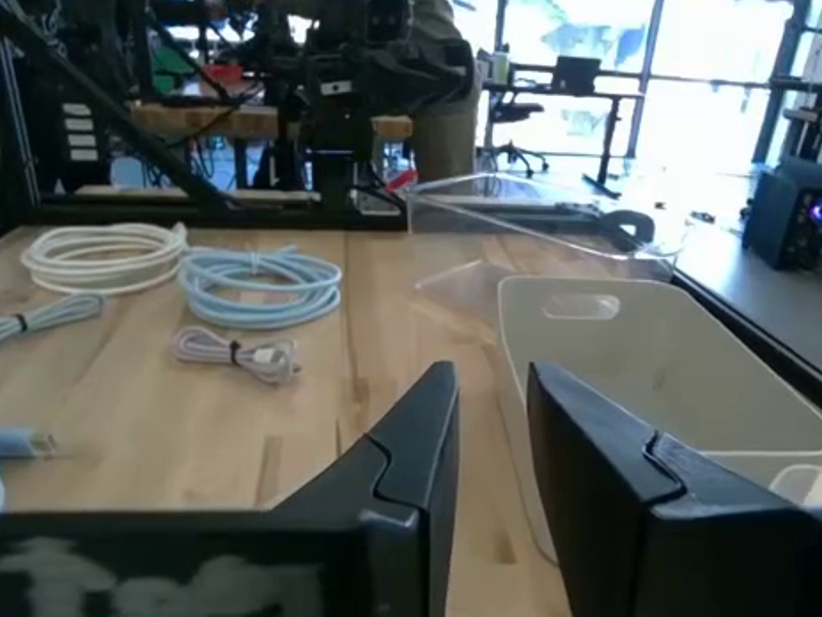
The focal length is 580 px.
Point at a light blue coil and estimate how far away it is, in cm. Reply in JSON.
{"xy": [215, 270], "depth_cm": 54.5}
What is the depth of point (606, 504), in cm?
7.5
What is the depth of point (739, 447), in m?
0.329
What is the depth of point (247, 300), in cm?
52.9
